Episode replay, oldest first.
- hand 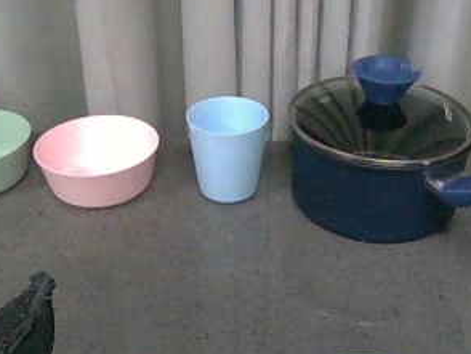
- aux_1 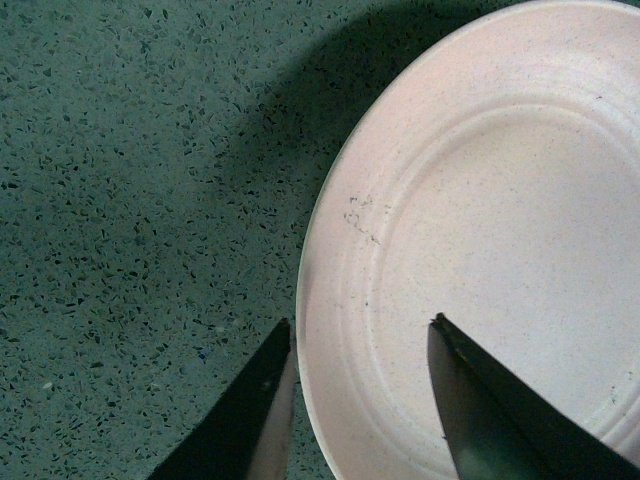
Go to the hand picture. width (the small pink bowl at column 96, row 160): 4.3 inches
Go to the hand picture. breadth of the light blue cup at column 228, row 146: 2.6 inches
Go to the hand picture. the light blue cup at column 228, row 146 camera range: 22.0 inches
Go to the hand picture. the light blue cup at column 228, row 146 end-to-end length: 4.2 inches
